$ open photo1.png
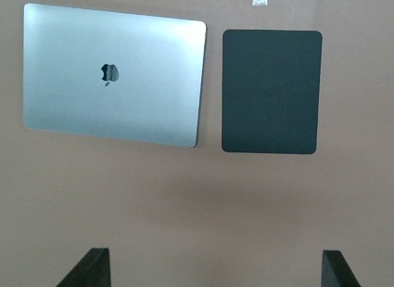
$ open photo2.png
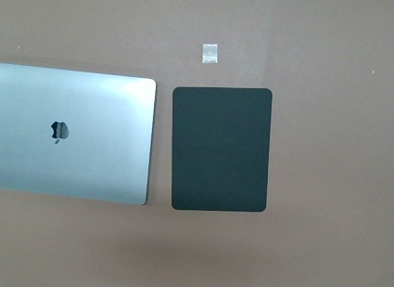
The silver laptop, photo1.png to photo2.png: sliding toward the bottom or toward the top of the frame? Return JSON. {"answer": "toward the bottom"}
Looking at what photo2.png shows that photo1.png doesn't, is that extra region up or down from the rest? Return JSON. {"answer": "up"}
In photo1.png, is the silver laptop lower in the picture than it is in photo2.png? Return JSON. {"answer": "no"}
